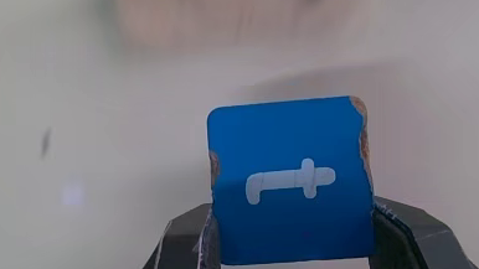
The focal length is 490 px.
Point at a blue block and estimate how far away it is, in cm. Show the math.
Position in the image: (288, 160)
Edge pixels: (285, 101), (297, 261)
Size in the image = sqrt((297 - 285)**2 + (261 - 101)**2) = 160 px
Real size ~ 3.1 cm
Depth = focal length * real size / size in the image = 490 * 3.1 / 160 = 9.5 cm
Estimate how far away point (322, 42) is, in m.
0.116
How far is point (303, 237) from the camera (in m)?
0.090
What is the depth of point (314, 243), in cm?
9.0
